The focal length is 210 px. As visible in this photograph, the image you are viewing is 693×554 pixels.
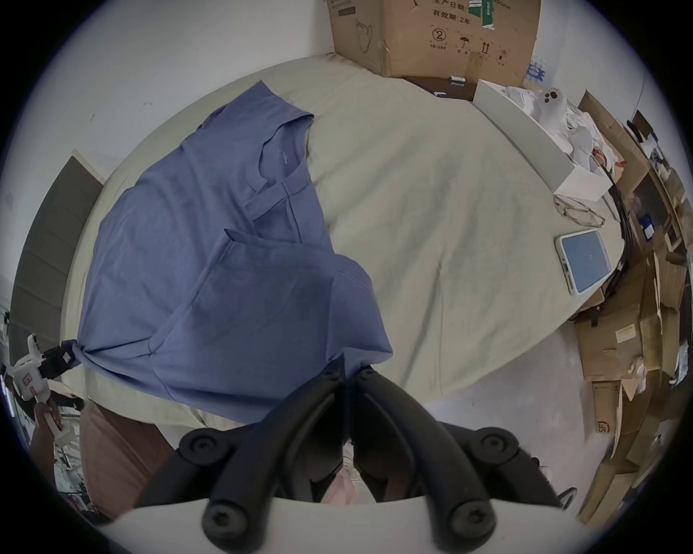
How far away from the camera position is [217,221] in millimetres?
192

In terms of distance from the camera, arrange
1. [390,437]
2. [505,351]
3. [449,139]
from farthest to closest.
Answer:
[449,139] > [505,351] > [390,437]

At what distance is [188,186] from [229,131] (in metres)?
0.13

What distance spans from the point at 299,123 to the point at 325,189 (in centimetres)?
15.9

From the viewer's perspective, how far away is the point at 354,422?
84 millimetres

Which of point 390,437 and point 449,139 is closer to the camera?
point 390,437

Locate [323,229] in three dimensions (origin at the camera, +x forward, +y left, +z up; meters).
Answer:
(0.186, 0.021, 0.045)

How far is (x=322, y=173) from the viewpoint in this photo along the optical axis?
21.3cm

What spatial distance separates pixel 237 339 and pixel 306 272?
0.08 metres

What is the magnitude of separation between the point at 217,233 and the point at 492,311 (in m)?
0.28

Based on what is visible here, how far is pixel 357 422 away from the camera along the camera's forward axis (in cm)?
8.1

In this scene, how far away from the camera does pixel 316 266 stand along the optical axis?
16.5cm

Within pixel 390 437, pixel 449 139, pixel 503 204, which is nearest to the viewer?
pixel 390 437

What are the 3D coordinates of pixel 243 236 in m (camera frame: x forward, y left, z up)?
(0.181, 0.099, 0.040)

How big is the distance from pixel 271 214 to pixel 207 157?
19.5 cm

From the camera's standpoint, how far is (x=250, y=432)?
0.166ft

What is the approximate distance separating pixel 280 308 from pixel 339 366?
82mm

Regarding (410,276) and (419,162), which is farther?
(419,162)

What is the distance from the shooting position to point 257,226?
18.7 centimetres

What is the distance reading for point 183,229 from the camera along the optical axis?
193mm

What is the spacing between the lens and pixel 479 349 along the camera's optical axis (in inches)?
5.56

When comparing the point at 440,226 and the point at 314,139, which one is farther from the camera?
the point at 314,139

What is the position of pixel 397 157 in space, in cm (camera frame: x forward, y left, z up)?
(21.5, -6.2, 14.5)
